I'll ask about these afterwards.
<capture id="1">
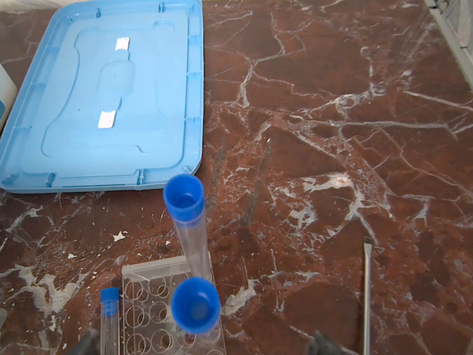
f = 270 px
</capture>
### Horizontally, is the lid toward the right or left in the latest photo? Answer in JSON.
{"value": "left"}

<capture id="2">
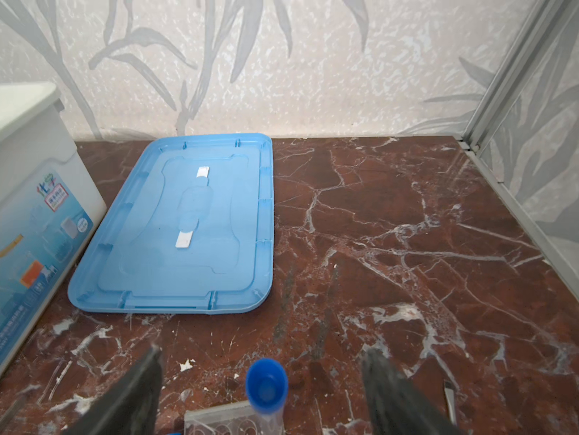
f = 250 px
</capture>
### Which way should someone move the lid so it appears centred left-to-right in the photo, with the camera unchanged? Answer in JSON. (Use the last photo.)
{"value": "right"}

